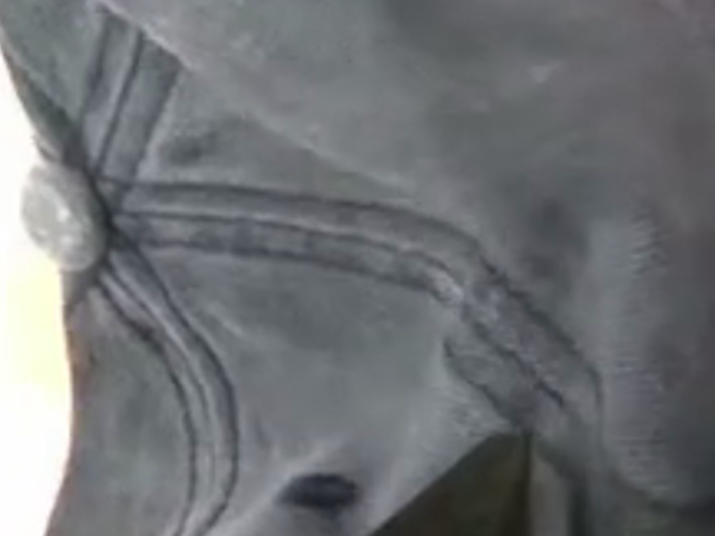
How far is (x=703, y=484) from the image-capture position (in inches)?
4.16

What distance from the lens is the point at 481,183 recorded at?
11.3 centimetres

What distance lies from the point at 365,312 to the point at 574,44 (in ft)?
0.129

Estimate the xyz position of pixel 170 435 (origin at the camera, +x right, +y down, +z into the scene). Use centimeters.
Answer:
(-2.3, 2.2, 14.7)

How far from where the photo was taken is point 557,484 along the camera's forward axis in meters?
0.112

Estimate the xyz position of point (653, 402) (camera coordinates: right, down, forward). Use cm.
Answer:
(3.0, 1.4, 10.4)

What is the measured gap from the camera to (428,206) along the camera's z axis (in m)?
0.118

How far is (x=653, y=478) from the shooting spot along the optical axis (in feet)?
0.346

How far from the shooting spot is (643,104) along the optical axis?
11.0 centimetres

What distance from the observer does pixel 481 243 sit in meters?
0.116

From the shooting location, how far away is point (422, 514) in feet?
0.282

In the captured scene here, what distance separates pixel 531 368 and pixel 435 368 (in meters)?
0.013

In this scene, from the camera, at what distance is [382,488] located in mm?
126

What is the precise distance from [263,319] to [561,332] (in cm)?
4.1

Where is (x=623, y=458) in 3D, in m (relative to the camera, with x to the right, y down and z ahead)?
(0.027, 0.019, 0.106)
